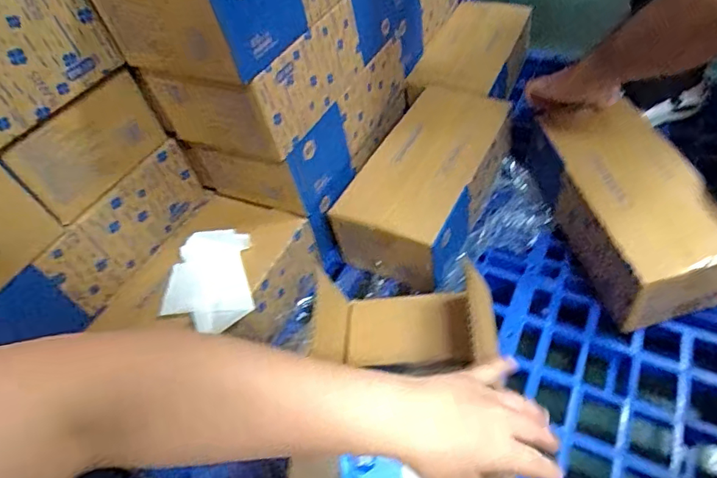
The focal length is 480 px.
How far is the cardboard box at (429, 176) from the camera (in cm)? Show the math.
Endpoints: (476, 94), (369, 272)
Physical span ≈ 33.5 cm
Span in the image = √((476 - 369)² + (272 - 94)²) = 208 px
Distance from the camera = focal length · physical span / span in the image = 480 · 33.5 / 208 = 77.3 cm
